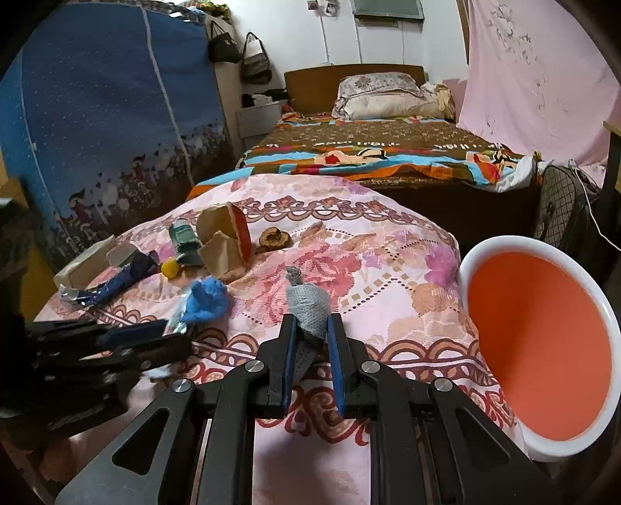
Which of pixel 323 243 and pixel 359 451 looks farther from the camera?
pixel 323 243

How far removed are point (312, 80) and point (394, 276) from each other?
2482 mm

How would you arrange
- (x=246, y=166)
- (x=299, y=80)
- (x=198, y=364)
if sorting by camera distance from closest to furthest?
1. (x=198, y=364)
2. (x=246, y=166)
3. (x=299, y=80)

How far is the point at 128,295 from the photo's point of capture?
185 millimetres

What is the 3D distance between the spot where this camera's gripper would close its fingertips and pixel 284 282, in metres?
0.058

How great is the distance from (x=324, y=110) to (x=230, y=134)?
3.203 ft

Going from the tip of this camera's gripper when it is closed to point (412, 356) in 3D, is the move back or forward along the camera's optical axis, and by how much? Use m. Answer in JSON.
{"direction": "back", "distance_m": 0.026}

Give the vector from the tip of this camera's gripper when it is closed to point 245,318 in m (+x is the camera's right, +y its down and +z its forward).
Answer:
(-0.044, 0.004, 0.027)

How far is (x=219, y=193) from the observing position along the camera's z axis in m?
0.305

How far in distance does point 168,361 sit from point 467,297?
9.30 inches

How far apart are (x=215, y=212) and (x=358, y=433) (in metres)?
0.192

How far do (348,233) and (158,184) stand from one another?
1086mm

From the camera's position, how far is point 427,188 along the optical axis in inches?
21.75

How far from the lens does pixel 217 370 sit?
4.82 inches

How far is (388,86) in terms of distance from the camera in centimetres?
149.6

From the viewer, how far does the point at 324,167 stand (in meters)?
0.624

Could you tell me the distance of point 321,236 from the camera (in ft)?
0.683

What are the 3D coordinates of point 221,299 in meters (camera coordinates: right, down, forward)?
(-0.060, 0.028, 0.158)

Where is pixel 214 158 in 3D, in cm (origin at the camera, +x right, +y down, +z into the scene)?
(-63.6, -68.8, 144.2)

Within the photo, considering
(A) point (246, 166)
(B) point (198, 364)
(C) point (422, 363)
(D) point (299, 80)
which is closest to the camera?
(C) point (422, 363)

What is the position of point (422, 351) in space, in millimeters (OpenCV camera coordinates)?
(58, 46, 104)

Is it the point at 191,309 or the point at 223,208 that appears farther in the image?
the point at 223,208

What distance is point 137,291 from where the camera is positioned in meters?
0.188

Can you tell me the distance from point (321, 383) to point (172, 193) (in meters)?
1.219

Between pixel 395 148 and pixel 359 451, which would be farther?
pixel 395 148

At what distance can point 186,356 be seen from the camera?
131 millimetres

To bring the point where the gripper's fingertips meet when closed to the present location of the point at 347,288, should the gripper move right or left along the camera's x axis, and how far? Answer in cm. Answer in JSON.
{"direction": "right", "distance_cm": 2.6}
